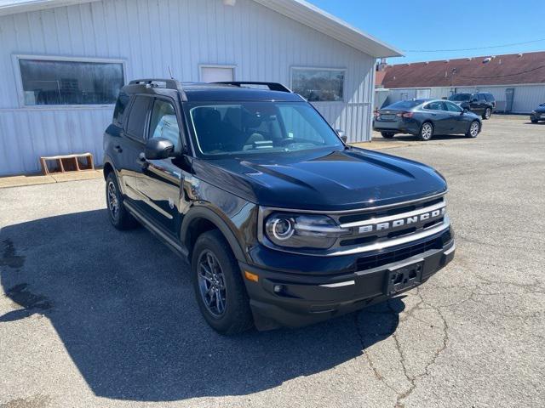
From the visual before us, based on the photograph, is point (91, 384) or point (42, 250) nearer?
point (91, 384)

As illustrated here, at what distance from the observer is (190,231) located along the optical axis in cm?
352

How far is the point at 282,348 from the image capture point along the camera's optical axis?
314cm

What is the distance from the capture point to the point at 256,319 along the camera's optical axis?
283cm

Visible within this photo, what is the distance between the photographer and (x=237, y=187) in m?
2.91

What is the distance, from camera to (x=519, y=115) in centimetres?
3759

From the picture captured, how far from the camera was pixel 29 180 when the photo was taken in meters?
9.00

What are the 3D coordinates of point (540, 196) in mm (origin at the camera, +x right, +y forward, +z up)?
(4907, 7594, 133)

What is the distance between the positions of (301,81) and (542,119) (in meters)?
21.6

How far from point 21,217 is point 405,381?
243 inches

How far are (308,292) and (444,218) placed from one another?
1.49 metres

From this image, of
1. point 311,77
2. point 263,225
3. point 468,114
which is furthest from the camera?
point 468,114

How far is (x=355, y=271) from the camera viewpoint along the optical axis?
2.67m

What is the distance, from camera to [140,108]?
485 centimetres

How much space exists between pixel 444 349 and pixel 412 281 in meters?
0.62

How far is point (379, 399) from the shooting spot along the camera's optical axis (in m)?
2.58

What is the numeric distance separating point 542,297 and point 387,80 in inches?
2080

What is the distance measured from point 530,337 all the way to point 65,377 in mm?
3425

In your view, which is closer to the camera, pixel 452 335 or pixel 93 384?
pixel 93 384

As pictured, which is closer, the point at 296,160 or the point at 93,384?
the point at 93,384

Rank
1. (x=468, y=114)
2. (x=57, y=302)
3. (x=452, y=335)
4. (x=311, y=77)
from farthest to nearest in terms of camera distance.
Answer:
(x=468, y=114)
(x=311, y=77)
(x=57, y=302)
(x=452, y=335)

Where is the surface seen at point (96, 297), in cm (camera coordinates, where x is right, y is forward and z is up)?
(-166, 391, -89)

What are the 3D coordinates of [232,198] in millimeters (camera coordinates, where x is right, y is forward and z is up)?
(-287, 2938, 39)
